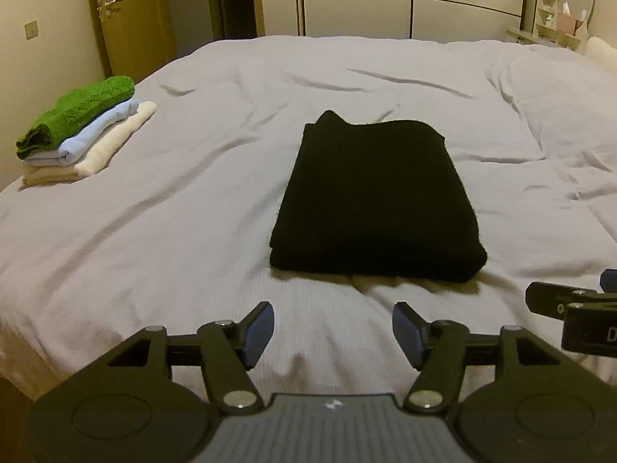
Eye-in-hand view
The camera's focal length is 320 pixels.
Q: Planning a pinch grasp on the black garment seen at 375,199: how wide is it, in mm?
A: Roughly 194 mm
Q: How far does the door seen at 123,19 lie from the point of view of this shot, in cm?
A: Roughly 132.5 cm
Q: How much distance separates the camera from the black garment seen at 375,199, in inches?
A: Roughly 12.5 in
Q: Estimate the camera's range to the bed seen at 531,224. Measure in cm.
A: Roughly 34.0 cm
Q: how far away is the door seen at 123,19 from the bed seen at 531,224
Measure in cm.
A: Roughly 227.5 cm
